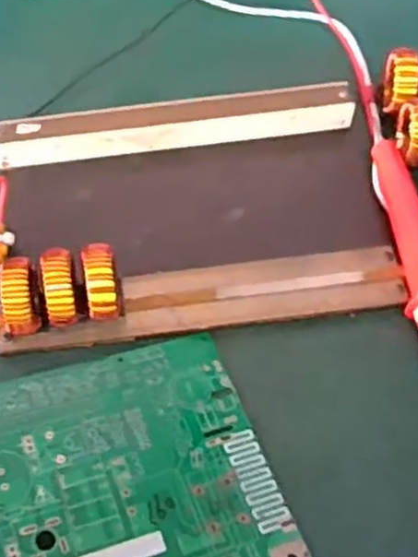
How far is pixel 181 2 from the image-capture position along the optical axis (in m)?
0.673

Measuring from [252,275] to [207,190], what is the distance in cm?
8.6

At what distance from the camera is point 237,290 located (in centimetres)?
51.7

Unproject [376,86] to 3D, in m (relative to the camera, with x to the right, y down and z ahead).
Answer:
(0.145, -0.167, 0.635)

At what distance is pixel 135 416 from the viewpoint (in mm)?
463

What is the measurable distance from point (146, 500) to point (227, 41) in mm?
424

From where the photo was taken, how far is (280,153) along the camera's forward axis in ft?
1.938

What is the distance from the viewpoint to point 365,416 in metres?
0.488

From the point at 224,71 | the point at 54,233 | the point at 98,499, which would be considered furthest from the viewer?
the point at 224,71

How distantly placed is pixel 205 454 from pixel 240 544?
0.196ft

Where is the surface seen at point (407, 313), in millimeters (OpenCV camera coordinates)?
(138, 25, 510)

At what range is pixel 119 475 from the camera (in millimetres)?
438

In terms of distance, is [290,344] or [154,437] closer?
[154,437]

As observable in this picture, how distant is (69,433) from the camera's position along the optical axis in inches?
17.54

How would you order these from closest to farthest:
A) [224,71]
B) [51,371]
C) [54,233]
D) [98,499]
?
[98,499], [51,371], [54,233], [224,71]

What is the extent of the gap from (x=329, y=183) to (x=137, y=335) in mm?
205

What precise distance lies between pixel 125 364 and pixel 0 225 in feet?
0.495

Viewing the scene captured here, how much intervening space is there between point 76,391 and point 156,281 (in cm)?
10.7

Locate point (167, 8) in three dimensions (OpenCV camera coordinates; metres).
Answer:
(-0.040, -0.254, 0.672)

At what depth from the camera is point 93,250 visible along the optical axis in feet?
1.552

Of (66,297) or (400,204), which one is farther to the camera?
(400,204)

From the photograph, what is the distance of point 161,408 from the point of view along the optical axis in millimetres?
471

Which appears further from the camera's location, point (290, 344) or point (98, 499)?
point (290, 344)
